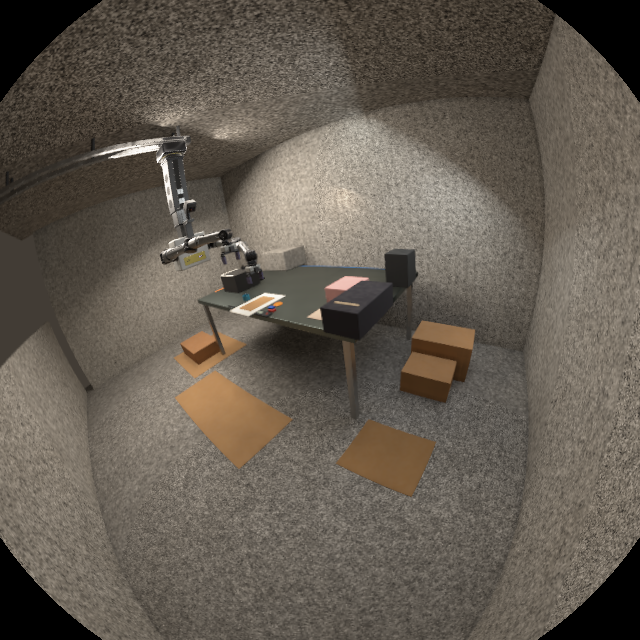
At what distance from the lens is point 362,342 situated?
2.641m

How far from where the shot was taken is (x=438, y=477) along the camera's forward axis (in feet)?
3.562

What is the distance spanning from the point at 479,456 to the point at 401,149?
2713 mm

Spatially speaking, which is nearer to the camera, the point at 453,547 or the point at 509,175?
the point at 453,547

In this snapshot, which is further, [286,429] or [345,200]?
[345,200]

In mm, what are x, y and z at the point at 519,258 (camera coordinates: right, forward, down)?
(1878, 1574, -579)

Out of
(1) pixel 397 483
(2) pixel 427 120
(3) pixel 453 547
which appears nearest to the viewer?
(3) pixel 453 547

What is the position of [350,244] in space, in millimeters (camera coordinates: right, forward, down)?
(367, 2693, -909)

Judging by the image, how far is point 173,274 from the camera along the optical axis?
129.61 inches

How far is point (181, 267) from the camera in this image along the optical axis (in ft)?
5.436

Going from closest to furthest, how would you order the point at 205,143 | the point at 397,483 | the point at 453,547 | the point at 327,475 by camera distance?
the point at 453,547 → the point at 397,483 → the point at 327,475 → the point at 205,143

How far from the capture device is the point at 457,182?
1647mm

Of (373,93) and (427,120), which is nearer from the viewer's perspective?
(373,93)

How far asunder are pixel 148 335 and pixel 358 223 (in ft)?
11.670

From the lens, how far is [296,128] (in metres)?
2.075

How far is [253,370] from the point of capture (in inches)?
96.63

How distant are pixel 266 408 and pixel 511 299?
8.469 feet

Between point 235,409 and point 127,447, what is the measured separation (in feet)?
4.115

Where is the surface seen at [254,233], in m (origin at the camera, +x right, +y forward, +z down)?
(-1.103, 3.639, -1.457)

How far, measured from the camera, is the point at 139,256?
2.755 meters

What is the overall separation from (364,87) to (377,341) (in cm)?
259.8

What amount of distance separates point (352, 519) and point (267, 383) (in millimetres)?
1523

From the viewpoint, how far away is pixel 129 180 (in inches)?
74.17
